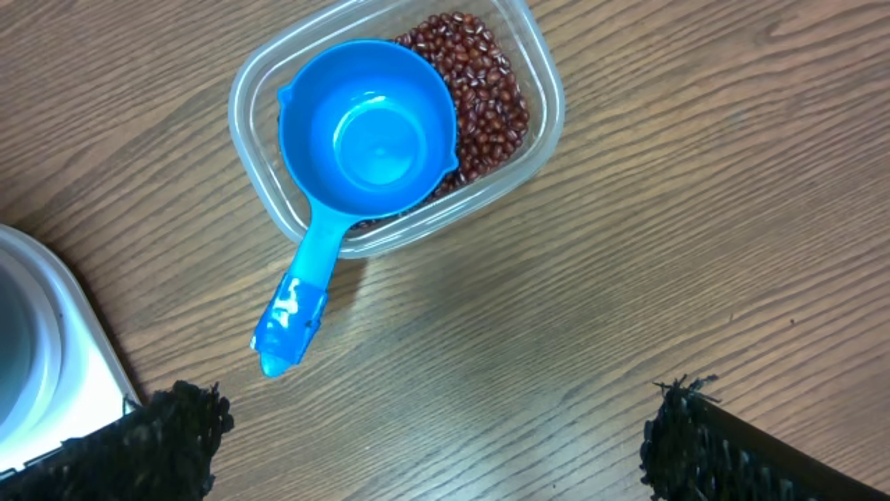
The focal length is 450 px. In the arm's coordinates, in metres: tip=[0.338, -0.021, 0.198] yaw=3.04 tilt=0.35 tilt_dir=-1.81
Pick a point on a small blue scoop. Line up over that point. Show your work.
Small blue scoop: pixel (366, 120)
Spot straight below the gripper: (426, 276)
Offset right in the image ≈ -0.036 m
Offset up in the image ≈ 0.096 m
Image right, in the arm's axes = (cos(yaw), sin(yaw)) = (cos(3.04), sin(3.04)) = (-0.995, 0.101)
Image up, in the arm's axes = (-sin(yaw), cos(yaw)) = (-0.101, -0.995)
Move = offset right · image right + offset up · image up = -0.036 · (-0.995, 0.101) + 0.096 · (-0.101, -0.995) = (0.026, -0.099) m
New position = tip + move = (0.338, -0.021) + (0.026, -0.099) = (0.364, -0.120) m
Distance to move = √(0.026² + (-0.099)²) = 0.102 m
Lined up before the move (within 0.02 m)? 0.102 ≥ 0.02, so no
